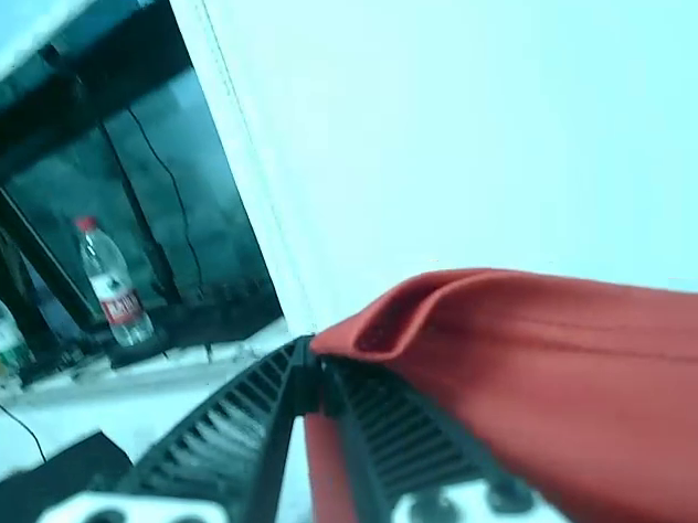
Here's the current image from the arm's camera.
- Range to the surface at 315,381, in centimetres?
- 12.2 centimetres
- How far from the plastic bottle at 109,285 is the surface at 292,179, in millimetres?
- 501 millimetres
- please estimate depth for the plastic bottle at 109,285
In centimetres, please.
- 89.2 centimetres
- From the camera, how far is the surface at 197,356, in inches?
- 31.2 inches
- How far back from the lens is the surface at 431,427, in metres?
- 0.094 metres
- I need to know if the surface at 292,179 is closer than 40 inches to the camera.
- yes
